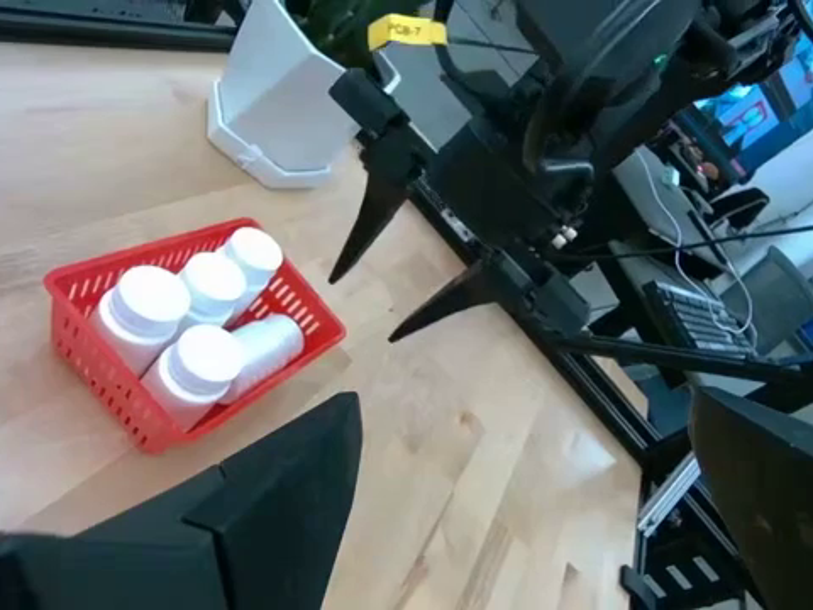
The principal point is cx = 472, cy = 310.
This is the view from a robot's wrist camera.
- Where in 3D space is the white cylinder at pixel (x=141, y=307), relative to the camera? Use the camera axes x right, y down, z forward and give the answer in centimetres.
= (-17.4, -0.1, 28.6)
